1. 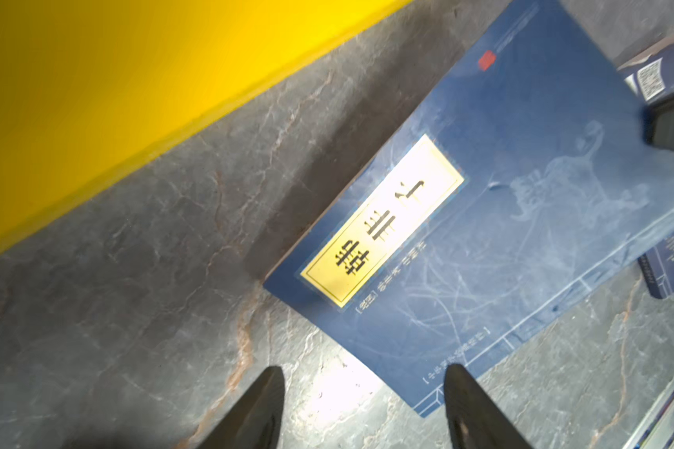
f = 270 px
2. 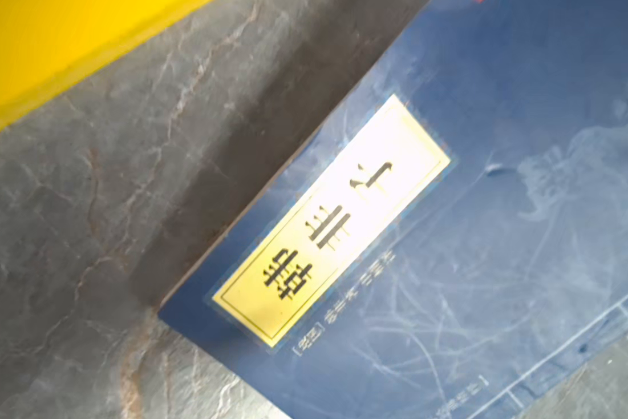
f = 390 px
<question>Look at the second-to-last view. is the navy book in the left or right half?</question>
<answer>right</answer>
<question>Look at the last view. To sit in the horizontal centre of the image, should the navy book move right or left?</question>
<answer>left</answer>
